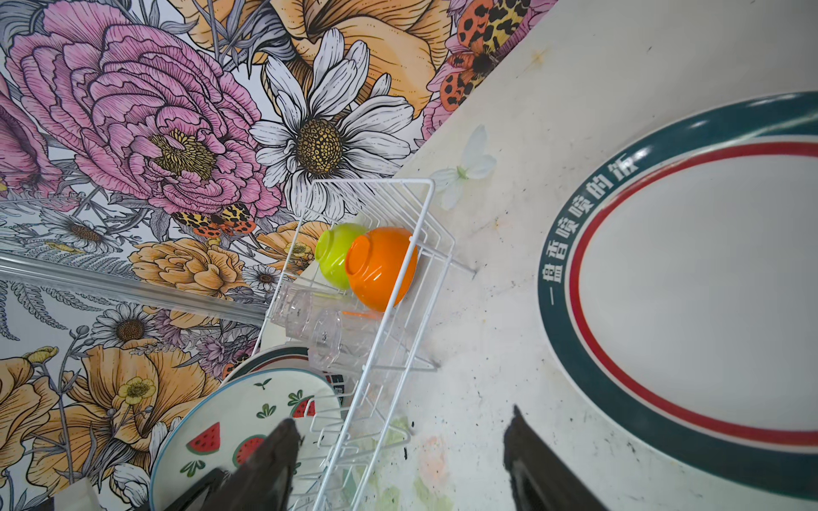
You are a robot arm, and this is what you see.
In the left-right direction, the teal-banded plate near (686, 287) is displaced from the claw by 18.2cm right.
